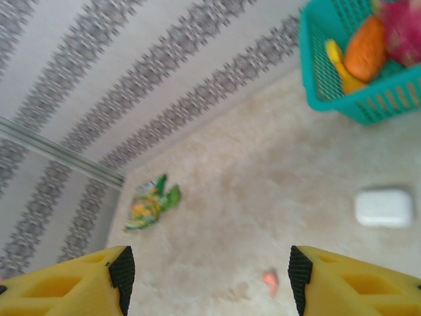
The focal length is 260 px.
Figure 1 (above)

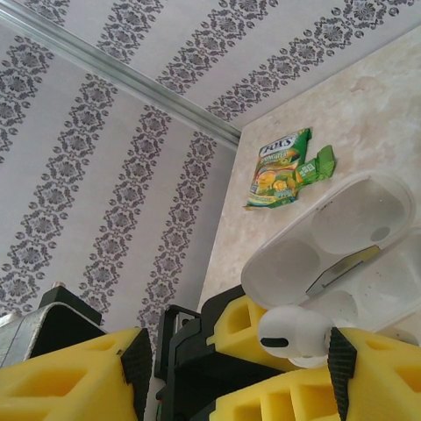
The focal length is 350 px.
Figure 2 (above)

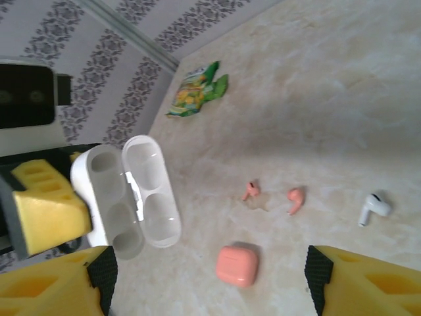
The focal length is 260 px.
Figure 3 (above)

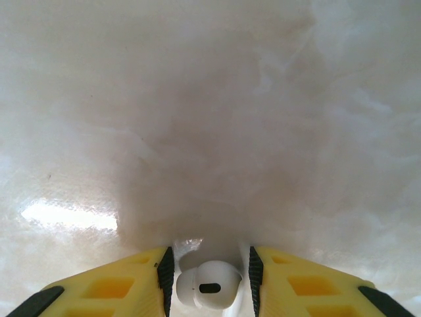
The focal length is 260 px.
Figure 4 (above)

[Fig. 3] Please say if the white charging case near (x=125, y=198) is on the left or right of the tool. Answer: left
